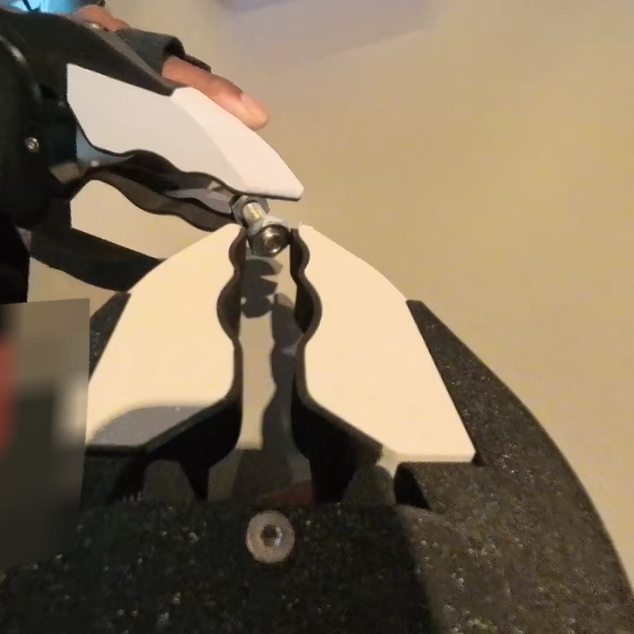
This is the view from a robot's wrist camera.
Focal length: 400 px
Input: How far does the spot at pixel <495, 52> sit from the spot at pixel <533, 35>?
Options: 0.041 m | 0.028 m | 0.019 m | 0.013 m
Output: 0.041 m
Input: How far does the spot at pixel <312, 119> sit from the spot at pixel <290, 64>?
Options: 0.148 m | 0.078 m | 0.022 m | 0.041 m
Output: 0.078 m
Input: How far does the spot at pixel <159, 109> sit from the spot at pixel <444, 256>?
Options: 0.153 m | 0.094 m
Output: 0.153 m
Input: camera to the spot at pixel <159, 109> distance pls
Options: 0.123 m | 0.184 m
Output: 0.123 m
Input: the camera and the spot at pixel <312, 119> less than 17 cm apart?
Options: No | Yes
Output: No
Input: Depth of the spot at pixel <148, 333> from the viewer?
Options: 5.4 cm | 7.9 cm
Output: 7.9 cm
